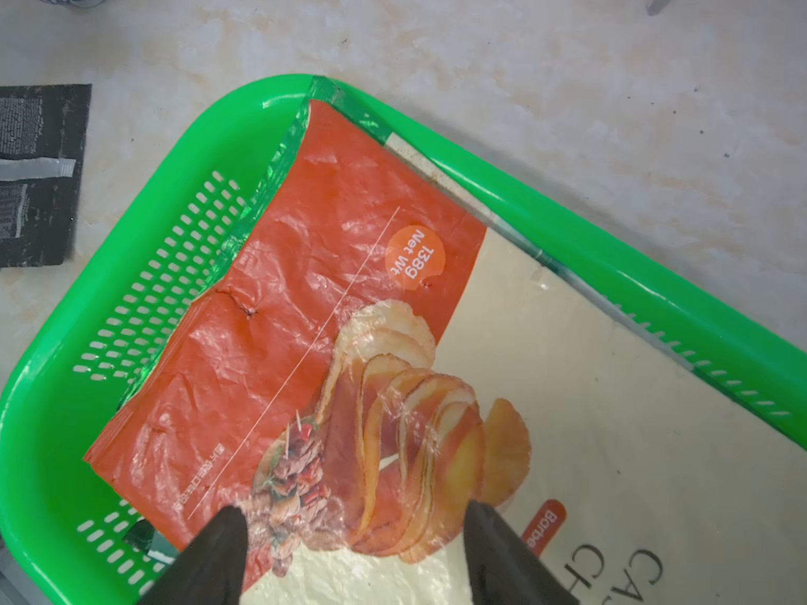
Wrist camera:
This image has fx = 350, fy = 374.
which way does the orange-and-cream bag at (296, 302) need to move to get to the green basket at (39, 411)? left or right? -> left
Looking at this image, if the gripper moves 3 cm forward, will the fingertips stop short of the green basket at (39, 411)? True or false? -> True
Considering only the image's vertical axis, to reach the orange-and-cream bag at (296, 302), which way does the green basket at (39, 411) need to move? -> up
